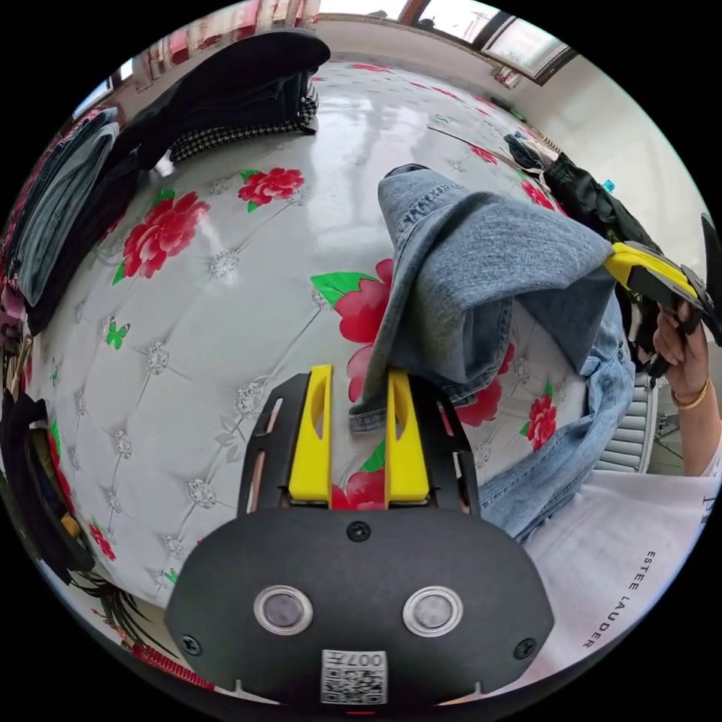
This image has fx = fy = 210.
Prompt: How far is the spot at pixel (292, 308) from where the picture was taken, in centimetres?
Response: 32.5

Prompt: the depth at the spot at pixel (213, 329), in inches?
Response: 11.7

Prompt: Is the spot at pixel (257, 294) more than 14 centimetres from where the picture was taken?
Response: Yes

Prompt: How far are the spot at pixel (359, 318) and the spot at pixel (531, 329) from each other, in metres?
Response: 0.421

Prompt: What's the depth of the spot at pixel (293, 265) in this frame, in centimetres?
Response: 33.1

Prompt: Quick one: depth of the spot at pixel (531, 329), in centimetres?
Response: 41.1

